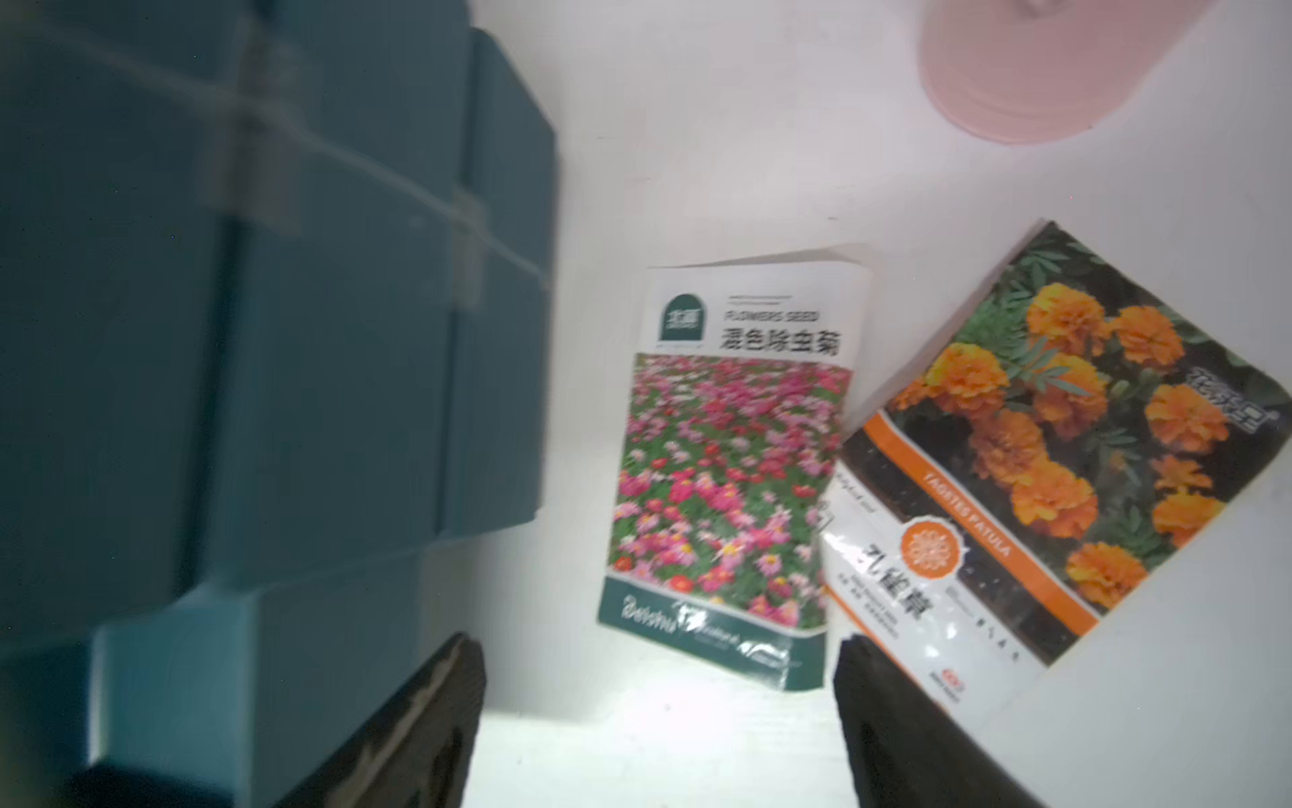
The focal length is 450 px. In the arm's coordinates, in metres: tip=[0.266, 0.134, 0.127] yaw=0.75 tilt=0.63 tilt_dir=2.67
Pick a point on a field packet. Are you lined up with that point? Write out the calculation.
Field packet: at (735, 481)
Where the gripper would land if lowered straight down: (710, 556)
Error right in the picture ≈ 0.012 m
Error up in the picture ≈ 0.031 m
Picture right, in the arm's axes = (cos(yaw), sin(yaw)) = (cos(0.75), sin(0.75)) = (0.732, 0.682)
Picture up, in the arm's axes = (-sin(yaw), cos(yaw)) = (-0.682, 0.732)
Move = error right * picture right + error up * picture up = 0.012 * (0.732, 0.682) + 0.031 * (-0.682, 0.732) = (-0.012, 0.031) m
Target = tip + move = (0.266, 0.134) + (-0.012, 0.031) = (0.254, 0.165) m
Length of the move = sqrt((-0.012)^2 + 0.031^2) = 0.033 m
Lined up (within 0.02 m)? 0.033 >= 0.02, so no
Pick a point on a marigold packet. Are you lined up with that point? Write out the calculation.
Marigold packet: at (1062, 433)
Where the gripper would land if lowered straight down: (710, 556)
Error right in the picture ≈ 0.141 m
Error up in the picture ≈ 0.050 m
Picture right, in the arm's axes = (cos(yaw), sin(yaw)) = (cos(0.75), sin(0.75)) = (0.732, 0.682)
Picture up, in the arm's axes = (-sin(yaw), cos(yaw)) = (-0.682, 0.732)
Move = error right * picture right + error up * picture up = 0.141 * (0.732, 0.682) + 0.050 * (-0.682, 0.732) = (0.069, 0.133) m
Target = tip + move = (0.266, 0.134) + (0.069, 0.133) = (0.335, 0.267) m
Length of the move = sqrt(0.069^2 + 0.133^2) = 0.150 m
Lined up (within 0.02 m)? 0.150 >= 0.02, so no
